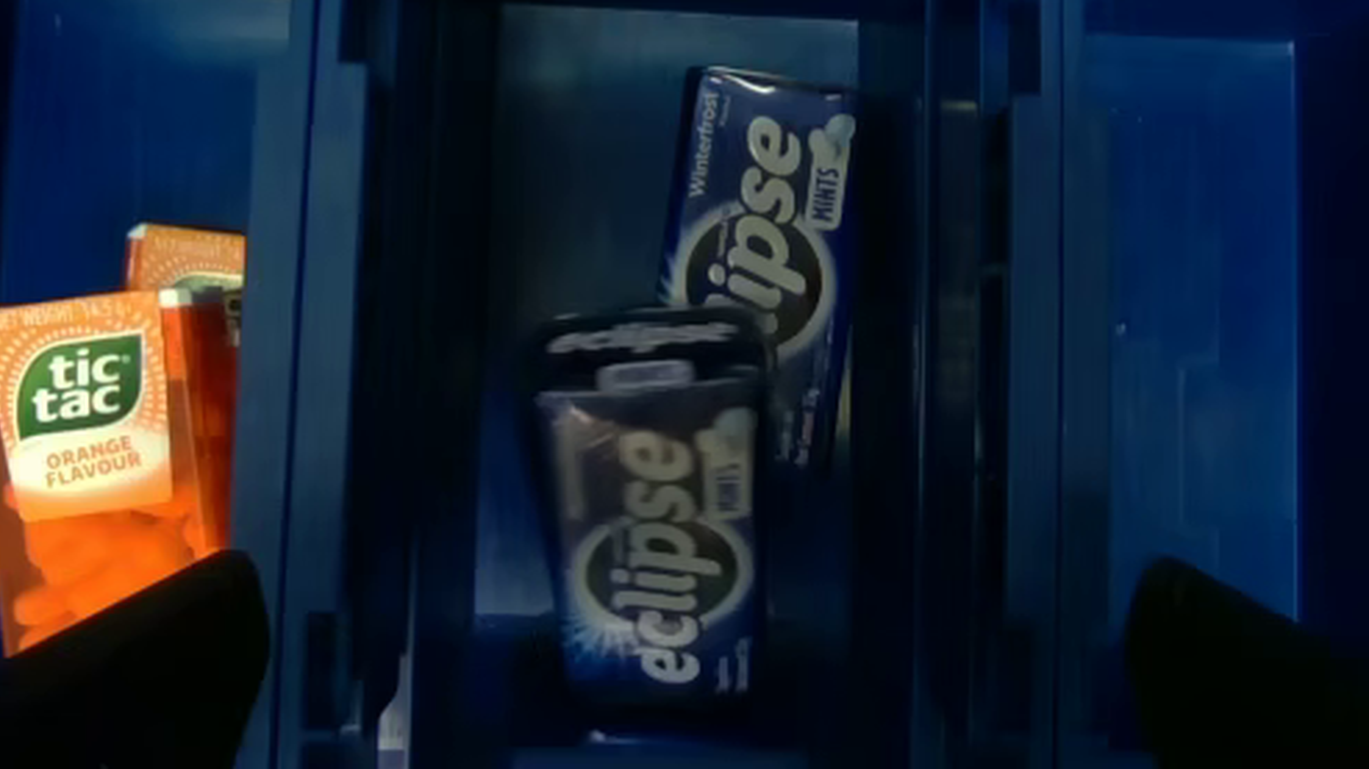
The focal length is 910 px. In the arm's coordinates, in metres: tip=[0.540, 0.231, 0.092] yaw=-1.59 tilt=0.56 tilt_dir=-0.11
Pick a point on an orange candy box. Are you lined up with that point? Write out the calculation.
Orange candy box: pixel (84, 462)
Spot straight below the gripper: (689, 484)
Offset right in the picture ~ -0.097 m
Offset up in the picture ~ 0.001 m
Picture right, in the arm's axes = (cos(yaw), sin(yaw)) = (cos(-1.59), sin(-1.59)) = (-0.019, -1.000)
Picture up, in the arm's axes = (-sin(yaw), cos(yaw)) = (1.000, -0.019)
Move = offset right * picture right + offset up * picture up = -0.097 * (-0.019, -1.000) + 0.001 * (1.000, -0.019) = (0.003, 0.097) m
Target = tip + move = (0.540, 0.231) + (0.003, 0.097) = (0.543, 0.328) m
Distance to move = sqrt(0.003**2 + 0.097**2) = 0.097 m
Lined up (within 0.02 m)? 0.097 >= 0.02, so no
